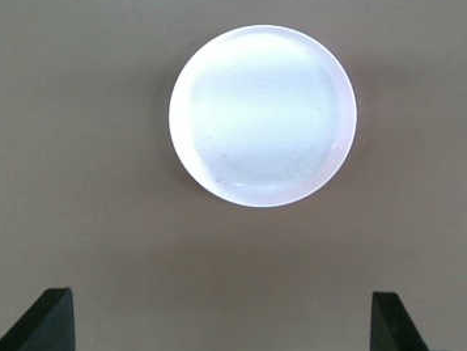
In this image, is the plate located at (262, 118) less than 0.5 m from the tips of the fingers?
Answer:
Yep
